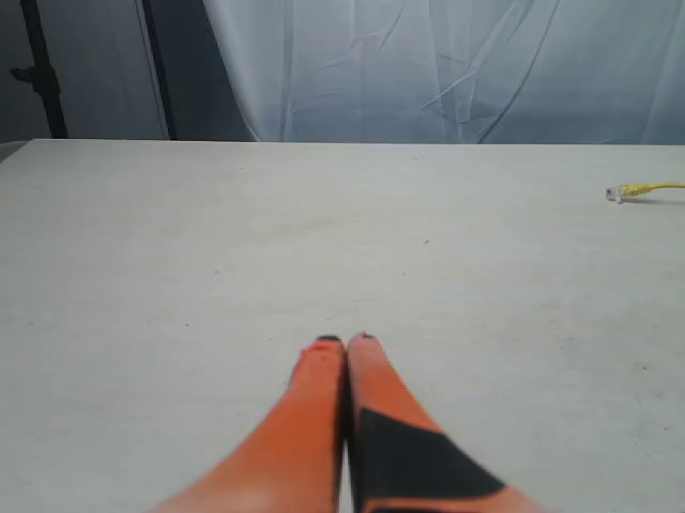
What distance separates the surface at (442, 93) from the dark stand seen at (43, 70)? Write "NOT_FOUND" for anything that's not in the picture. 0.528 m
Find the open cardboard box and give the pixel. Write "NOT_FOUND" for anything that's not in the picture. NOT_FOUND
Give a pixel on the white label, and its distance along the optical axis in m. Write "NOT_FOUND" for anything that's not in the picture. NOT_FOUND
